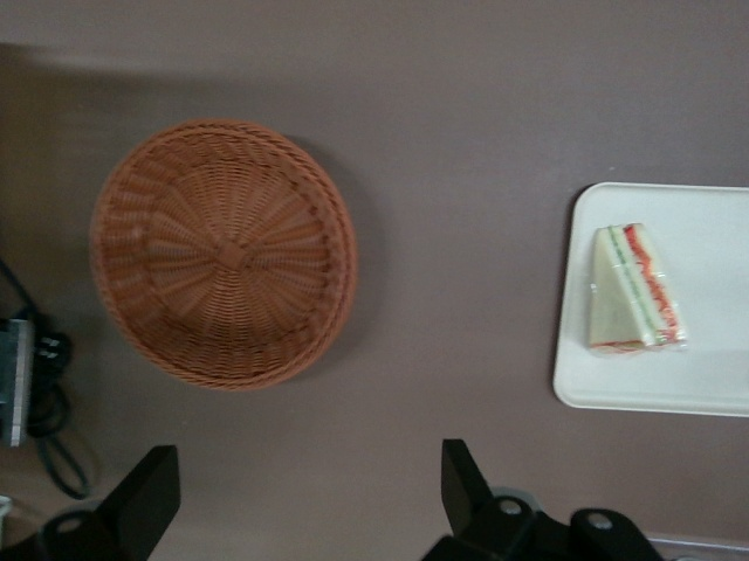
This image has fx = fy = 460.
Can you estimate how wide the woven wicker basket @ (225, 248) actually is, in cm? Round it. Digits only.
29
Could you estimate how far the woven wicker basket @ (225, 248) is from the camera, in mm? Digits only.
524
